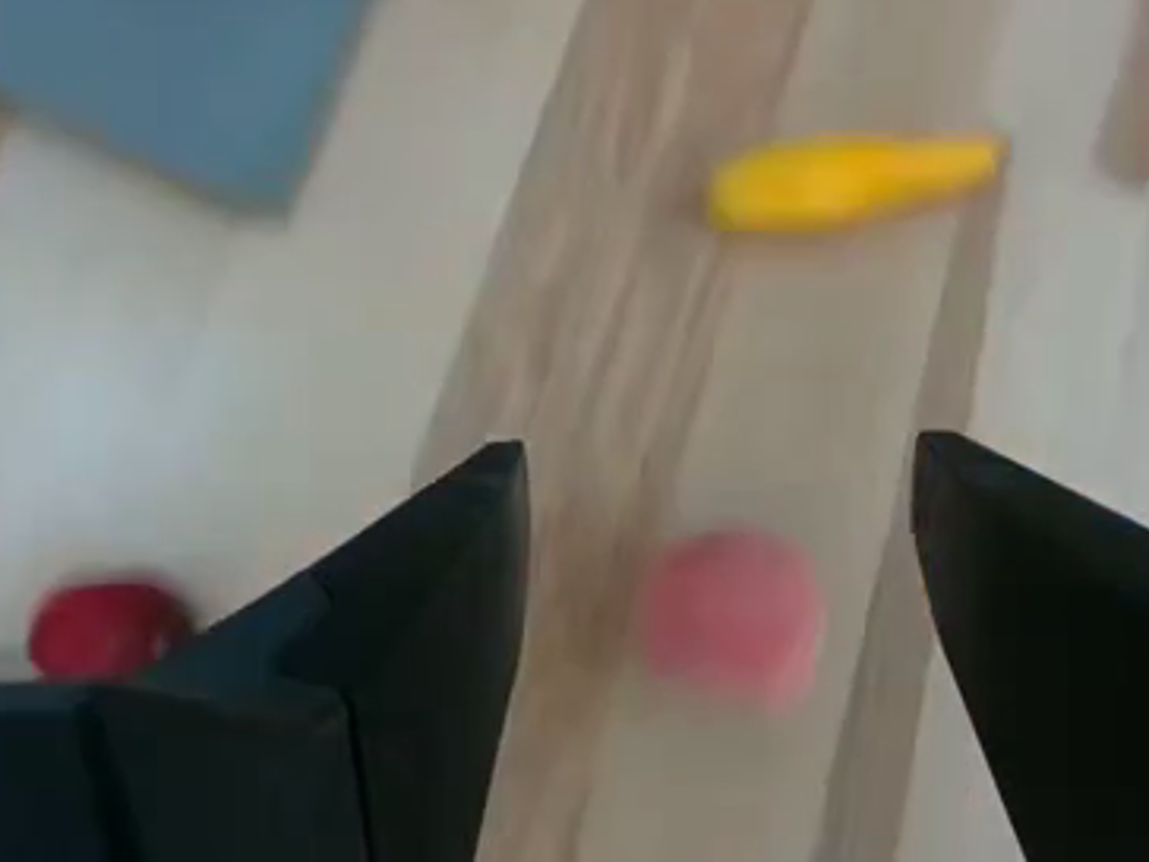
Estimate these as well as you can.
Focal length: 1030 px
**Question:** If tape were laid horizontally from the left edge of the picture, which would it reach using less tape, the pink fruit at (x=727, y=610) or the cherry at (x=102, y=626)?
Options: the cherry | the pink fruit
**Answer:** the cherry

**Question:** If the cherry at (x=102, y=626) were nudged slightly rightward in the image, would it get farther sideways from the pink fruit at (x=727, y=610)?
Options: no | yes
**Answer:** no

